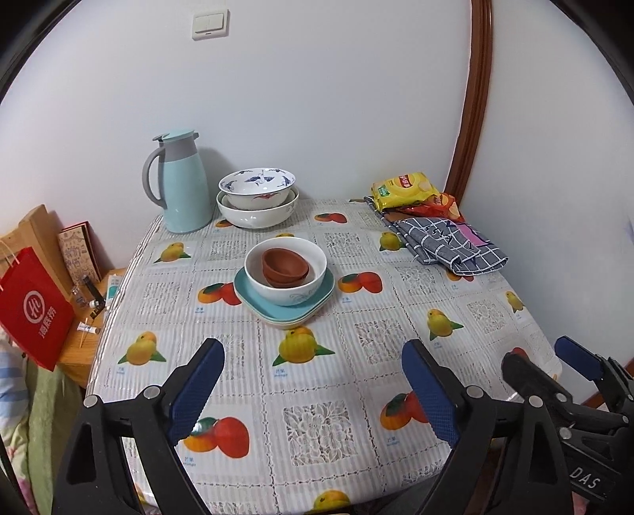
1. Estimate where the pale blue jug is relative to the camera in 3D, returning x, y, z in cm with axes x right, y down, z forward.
(-28.7, -18.5, 46.4)
